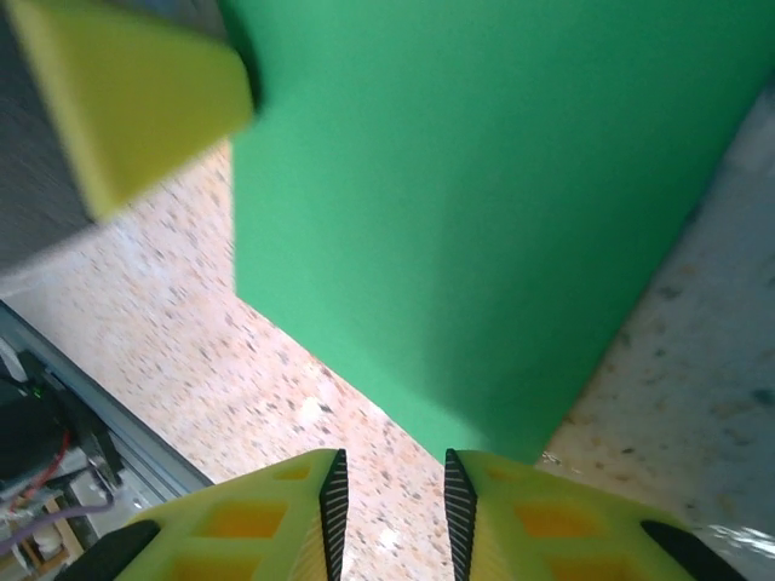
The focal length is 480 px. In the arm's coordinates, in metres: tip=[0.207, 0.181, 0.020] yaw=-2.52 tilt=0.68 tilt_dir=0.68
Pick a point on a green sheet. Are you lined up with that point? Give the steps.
Green sheet: at (469, 176)
Going straight down, the gripper lands at: (445, 421)
Error right in the image: about 0.002 m
Error up in the image: about 0.055 m
Image right, in the arm's axes = (cos(yaw), sin(yaw)) = (cos(-2.52), sin(-2.52)) = (-0.813, -0.582)
Image up, in the arm's axes = (-sin(yaw), cos(yaw)) = (0.582, -0.813)
Move = error right * image right + error up * image up = 0.002 * (-0.813, -0.582) + 0.055 * (0.582, -0.813) = (0.030, -0.046) m
Goal = tip + move = (0.207, 0.181) + (0.030, -0.046) = (0.237, 0.135) m
Length of the move = sqrt(0.030^2 + (-0.046)^2) = 0.055 m
Lined up (within 0.02 m)? 0.055 >= 0.02, so no
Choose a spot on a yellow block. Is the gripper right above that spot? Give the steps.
Yellow block: at (141, 91)
Going straight down, the gripper lands at: (445, 421)
Error right in the image: about -0.047 m
Error up in the image: about 0.068 m
Image right, in the arm's axes = (cos(yaw), sin(yaw)) = (cos(-2.52), sin(-2.52)) = (-0.813, -0.582)
Image up, in the arm's axes = (-sin(yaw), cos(yaw)) = (0.582, -0.813)
Move = error right * image right + error up * image up = -0.047 * (-0.813, -0.582) + 0.068 * (0.582, -0.813) = (0.078, -0.028) m
Goal = tip + move = (0.207, 0.181) + (0.078, -0.028) = (0.285, 0.153) m
Length of the move = sqrt(0.078^2 + (-0.028)^2) = 0.083 m
Lined up (within 0.02 m)? 0.083 >= 0.02, so no
